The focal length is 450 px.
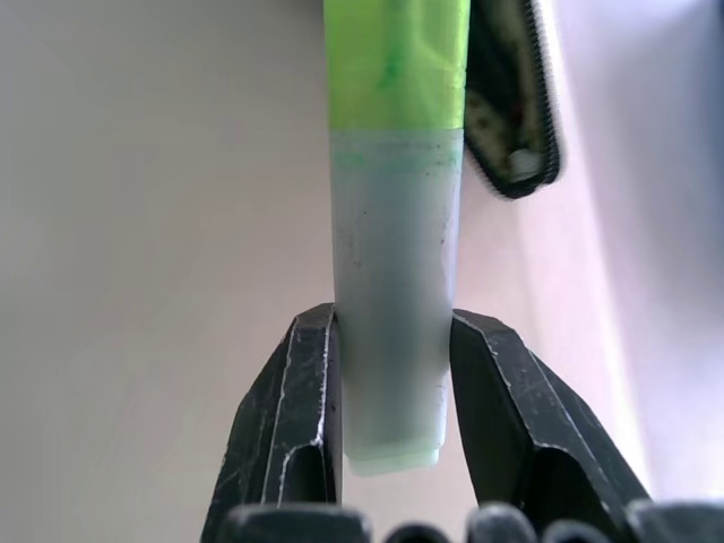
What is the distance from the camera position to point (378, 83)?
0.241 feet

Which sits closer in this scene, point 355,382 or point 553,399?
point 553,399

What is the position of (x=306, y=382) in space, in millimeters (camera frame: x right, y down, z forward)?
(-7, 17, 66)

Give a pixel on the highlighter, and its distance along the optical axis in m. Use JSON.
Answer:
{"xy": [395, 284], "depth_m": 0.084}

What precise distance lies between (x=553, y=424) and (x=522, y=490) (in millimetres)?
10

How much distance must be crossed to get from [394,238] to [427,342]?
0.076ft

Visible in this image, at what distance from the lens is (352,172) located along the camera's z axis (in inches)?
3.13

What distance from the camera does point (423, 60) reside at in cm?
7.3

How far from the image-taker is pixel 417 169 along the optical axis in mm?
78

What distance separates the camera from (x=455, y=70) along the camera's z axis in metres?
0.07

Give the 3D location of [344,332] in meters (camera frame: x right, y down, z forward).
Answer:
(-0.002, 0.012, 0.090)

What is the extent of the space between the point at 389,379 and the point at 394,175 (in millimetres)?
41

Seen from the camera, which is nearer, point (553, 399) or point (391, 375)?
point (553, 399)

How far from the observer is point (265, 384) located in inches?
2.62

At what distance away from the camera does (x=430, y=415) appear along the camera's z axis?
0.318ft

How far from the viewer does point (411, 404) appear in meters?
0.09
